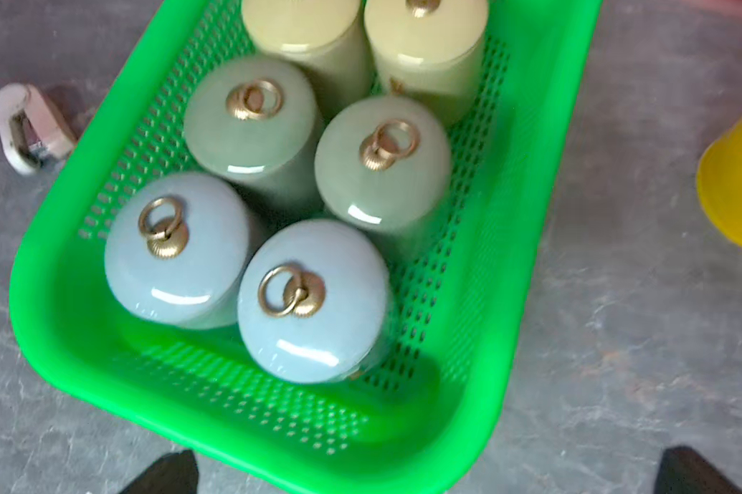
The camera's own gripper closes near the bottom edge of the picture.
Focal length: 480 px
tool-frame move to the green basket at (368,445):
Left by 28 mm, down by 133 mm, forward by 115 mm
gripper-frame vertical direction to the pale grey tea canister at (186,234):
Down
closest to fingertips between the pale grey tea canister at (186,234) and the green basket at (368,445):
The green basket
